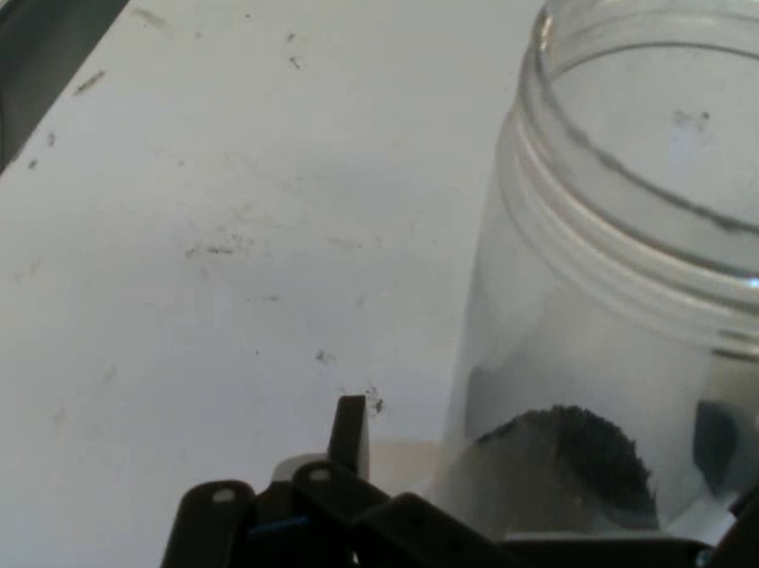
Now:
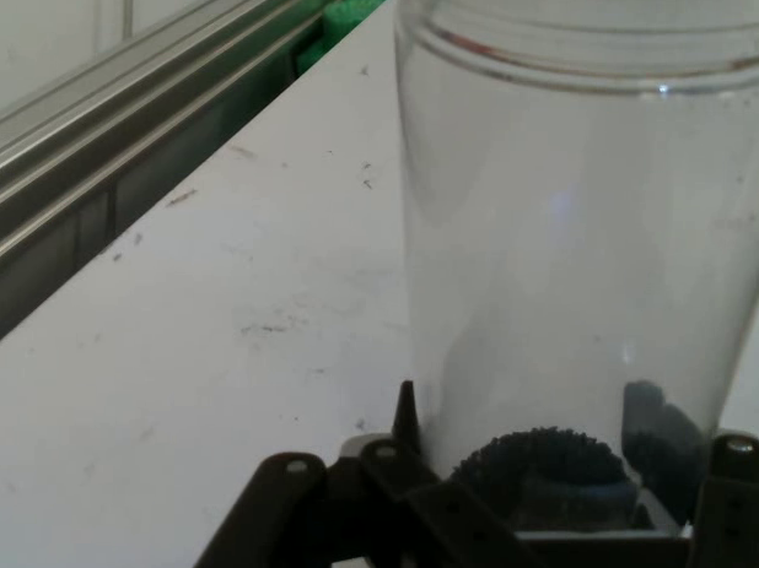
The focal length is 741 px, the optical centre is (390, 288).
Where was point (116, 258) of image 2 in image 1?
[31, 165]
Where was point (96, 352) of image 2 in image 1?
[34, 285]
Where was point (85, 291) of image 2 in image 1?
[5, 210]
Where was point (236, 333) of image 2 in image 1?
[180, 256]
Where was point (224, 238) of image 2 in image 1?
[147, 137]
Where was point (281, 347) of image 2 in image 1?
[231, 273]
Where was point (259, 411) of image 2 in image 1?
[219, 346]
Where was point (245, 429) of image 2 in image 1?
[207, 368]
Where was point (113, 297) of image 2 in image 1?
[38, 216]
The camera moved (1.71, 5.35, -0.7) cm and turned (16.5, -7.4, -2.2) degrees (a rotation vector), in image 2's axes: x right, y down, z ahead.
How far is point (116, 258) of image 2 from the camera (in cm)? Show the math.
In image 1: (31, 165)
Lens distortion: small
With the camera's turn undone = (31, 165) rotated by (-16.5, 7.4, 2.2) degrees = (146, 370)
Parallax in y = 370 − 258 = 112 px
Pixels from centre = 370 − 288 = 82 px
Depth = (focal length × move down − pixels from centre × move ahead) / parallax = (741 × 5.35 − 82 × (-0.7)) / 112 = (3964.35 − (-57.4)) / 112 = 4021.75 / 112 = 35.9 cm
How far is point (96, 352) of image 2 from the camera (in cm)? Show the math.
In image 1: (34, 285)
Lens distortion: small
With the camera's turn undone = (34, 285) rotated by (-16.5, 7.4, 2.2) degrees = (131, 487)
Parallax in y = 487 − 352 = 135 px
Pixels from centre = 487 − 288 = 199 px
Depth = (focal length × move down − pixels from centre × move ahead) / parallax = (741 × 5.35 − 199 × (-0.7)) / 135 = (3964.35 − (-139.3)) / 135 = 4103.65 / 135 = 30.4 cm
